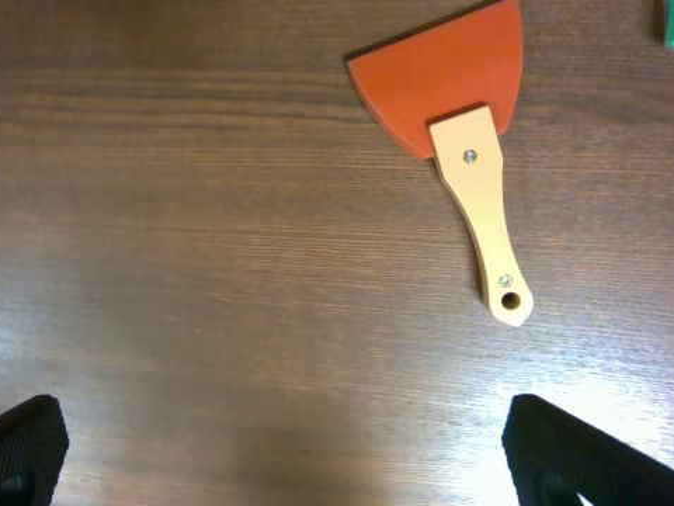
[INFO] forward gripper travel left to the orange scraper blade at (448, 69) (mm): 211
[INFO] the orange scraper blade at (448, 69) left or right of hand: right
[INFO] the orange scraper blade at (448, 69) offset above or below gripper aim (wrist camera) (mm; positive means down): -58
